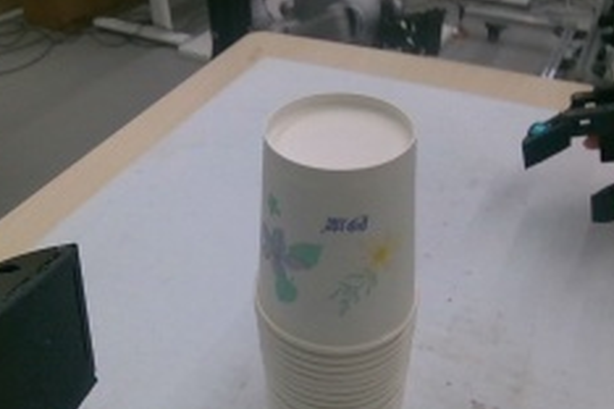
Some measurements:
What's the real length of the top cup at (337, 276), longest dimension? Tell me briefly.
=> The overall length of the top cup at (337, 276) works out to 98 mm.
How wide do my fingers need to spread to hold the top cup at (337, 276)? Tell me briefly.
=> The estimated width of the top cup at (337, 276) is 54 mm.
